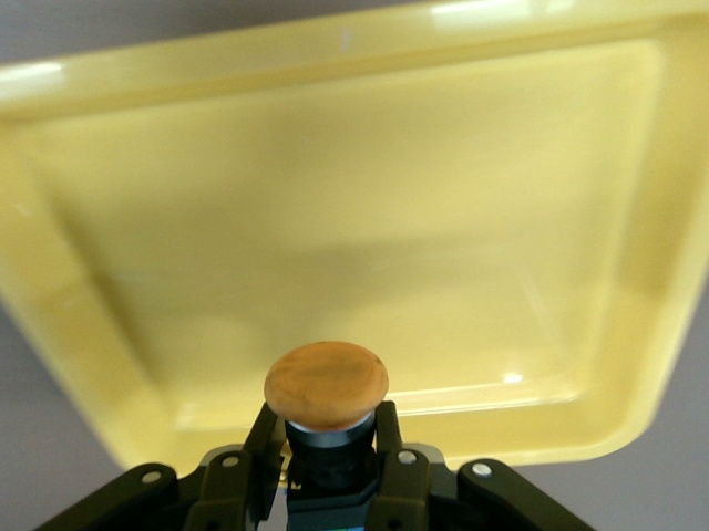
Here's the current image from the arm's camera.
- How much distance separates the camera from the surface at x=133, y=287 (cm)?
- 24 cm
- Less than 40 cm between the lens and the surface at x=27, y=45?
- yes
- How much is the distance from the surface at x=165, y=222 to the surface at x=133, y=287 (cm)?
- 5 cm
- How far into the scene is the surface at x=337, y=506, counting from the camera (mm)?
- 132 mm
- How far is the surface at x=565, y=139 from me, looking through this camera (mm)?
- 193 mm
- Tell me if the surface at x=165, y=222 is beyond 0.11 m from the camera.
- yes
